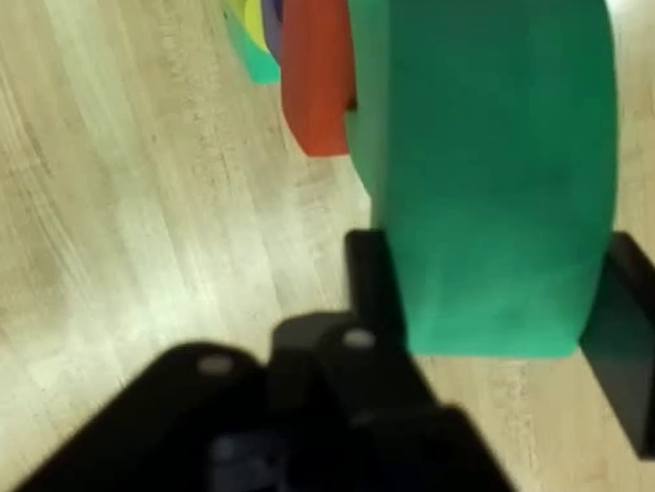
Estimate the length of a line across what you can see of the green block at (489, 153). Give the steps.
True size ≈ 3.9 cm
Edges: (386, 149), (616, 158)
Apparent size = sqrt((616 - 386)^2 + (158 - 149)^2) = 230 px
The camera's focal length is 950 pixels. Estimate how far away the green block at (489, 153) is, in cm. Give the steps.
Distance = focal length * true size / apparent size = 950 * 3.9 / 230 = 16.1 cm
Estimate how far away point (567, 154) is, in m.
0.16
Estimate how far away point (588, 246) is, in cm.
16.0
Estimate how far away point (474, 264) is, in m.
0.16
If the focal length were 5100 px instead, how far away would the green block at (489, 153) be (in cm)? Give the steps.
Distance = focal length * true size / apparent size = 5100 * 3.9 / 230 = 86.5 cm
